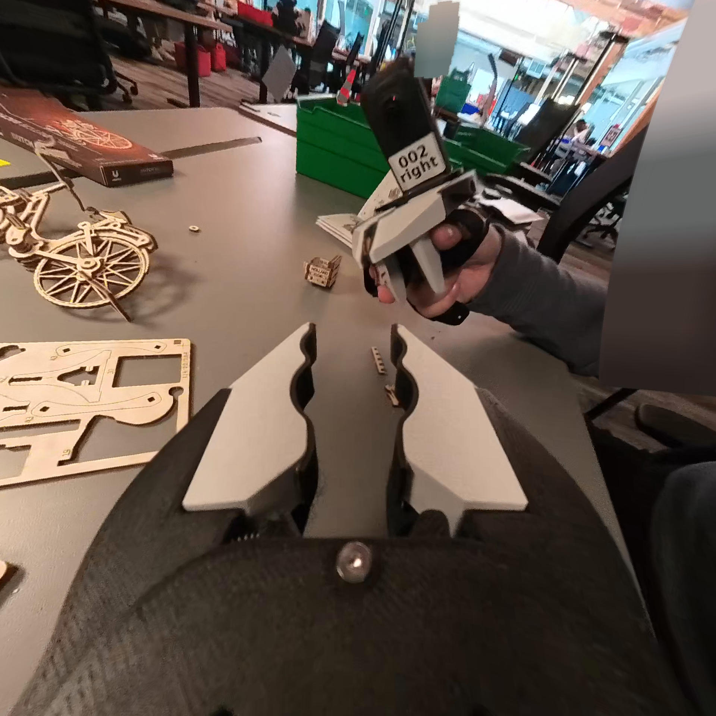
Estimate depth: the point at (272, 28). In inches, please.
The camera is 125.0 in from the point at (272, 28).

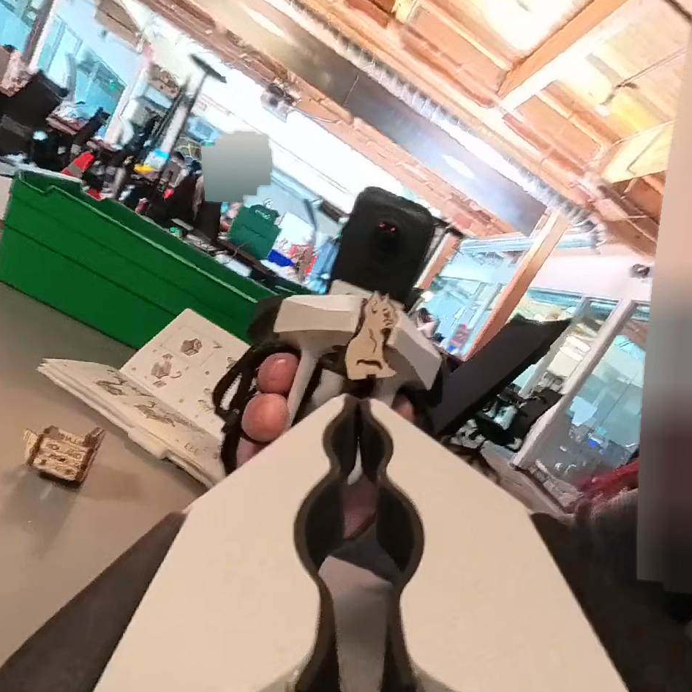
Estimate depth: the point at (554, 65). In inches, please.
The camera is 194.9 in from the point at (554, 65).

